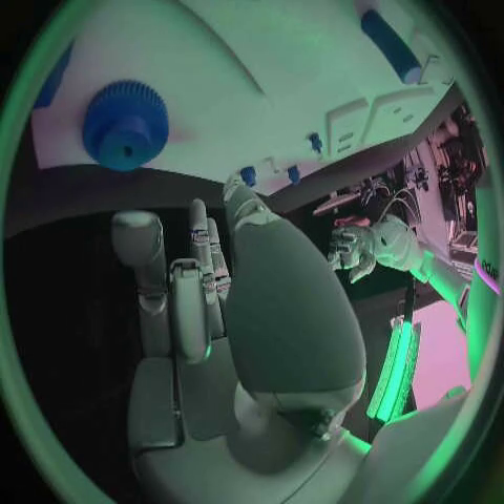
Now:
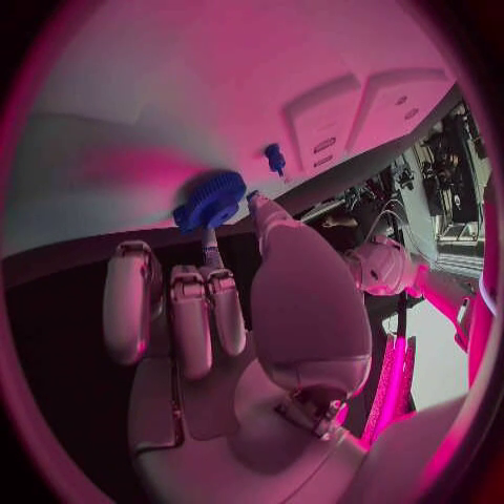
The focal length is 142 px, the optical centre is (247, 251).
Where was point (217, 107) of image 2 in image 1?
[298, 108]
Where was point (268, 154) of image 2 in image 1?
[312, 139]
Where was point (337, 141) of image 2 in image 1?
[354, 135]
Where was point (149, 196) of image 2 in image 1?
[237, 151]
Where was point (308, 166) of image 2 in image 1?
[334, 151]
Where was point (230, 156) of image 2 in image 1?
[291, 136]
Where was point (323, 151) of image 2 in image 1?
[345, 141]
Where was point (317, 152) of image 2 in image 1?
[341, 141]
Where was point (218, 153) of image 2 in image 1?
[287, 133]
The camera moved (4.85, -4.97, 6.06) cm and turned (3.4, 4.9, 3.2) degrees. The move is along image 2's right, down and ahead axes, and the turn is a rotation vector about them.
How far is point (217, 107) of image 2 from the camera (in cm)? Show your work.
Same point in image 1: (298, 108)
Lens distortion: too large to triangulate
Depth ≈ 5.7 cm
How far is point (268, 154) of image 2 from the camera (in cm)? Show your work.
Same point in image 1: (312, 139)
Lens distortion: too large to triangulate
Depth ≈ 10.8 cm
